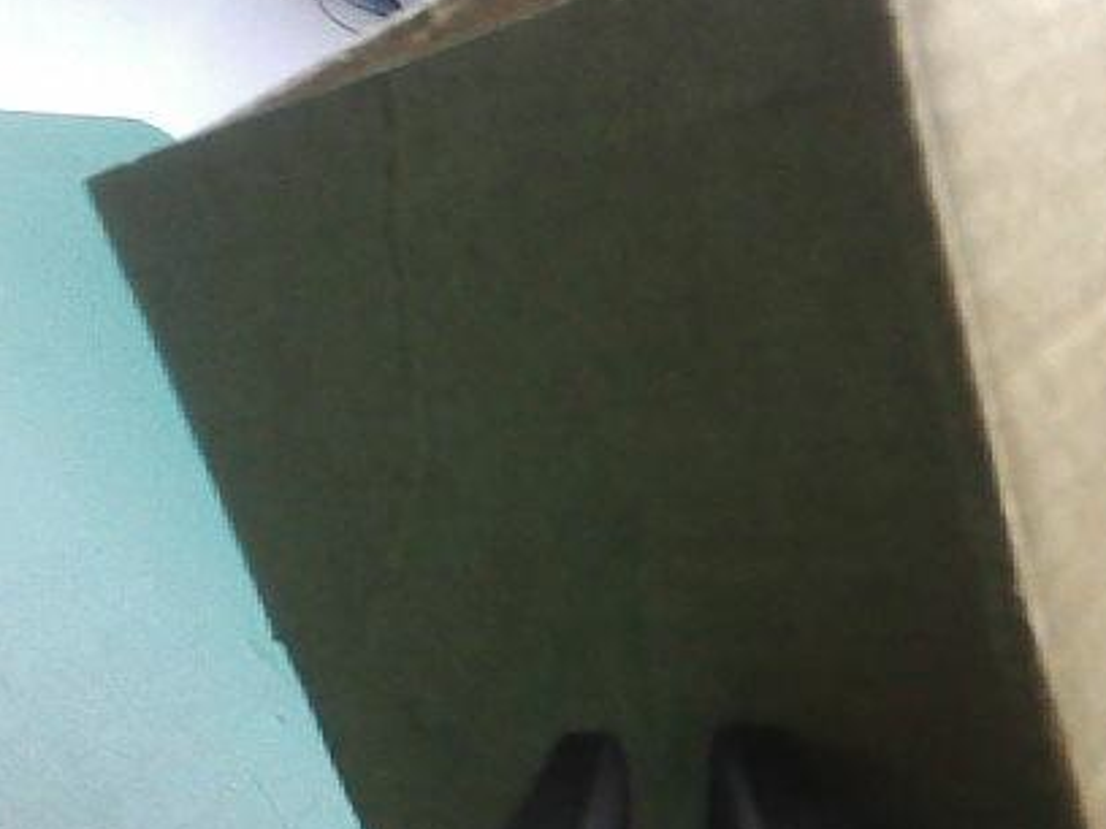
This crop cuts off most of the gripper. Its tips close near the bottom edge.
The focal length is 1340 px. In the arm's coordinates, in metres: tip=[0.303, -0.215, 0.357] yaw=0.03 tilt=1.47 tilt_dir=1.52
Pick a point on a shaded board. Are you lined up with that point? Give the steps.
Shaded board: at (616, 377)
Going straight down, the gripper lands at: (675, 826)
Offset right in the picture ≈ -0.029 m
Offset up in the picture ≈ 0.010 m
Picture right, in the arm's axes = (cos(yaw), sin(yaw)) = (cos(0.03), sin(0.03)) = (1.000, 0.030)
Picture up, in the arm's axes = (-sin(yaw), cos(yaw)) = (-0.030, 1.000)
Move = offset right × picture right + offset up × picture up = -0.029 × (1.000, 0.030) + 0.010 × (-0.030, 1.000) = (-0.029, 0.009) m
Target = tip + move = (0.303, -0.215) + (-0.029, 0.009) = (0.274, -0.206) m
Length of the move = √((-0.029)² + 0.009²) = 0.030 m
Lined up (within 0.02 m)? 0.030 ≥ 0.02, so no
